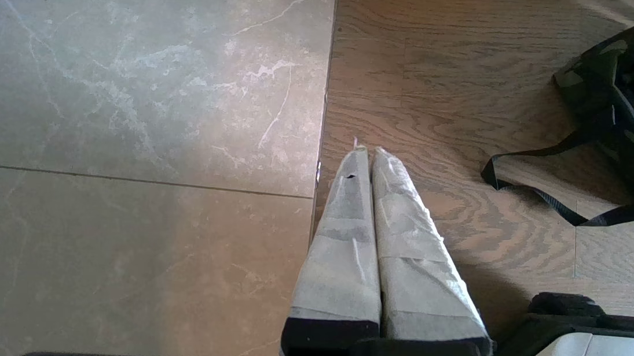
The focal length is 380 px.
I want to know how far the bag at (598,82) is from the camera.
Around 520 millimetres.
What's the straight distance from the surface at (32,345) over to the bag at (598,82)?
Around 968 millimetres.
Could you estimate how far the surface at (454,145) is from the camera?
Around 623 millimetres.
For this image, determine the depth of the surface at (32,345).
Around 617 millimetres.
Estimate depth: the surface at (6,167).
Around 658 millimetres.
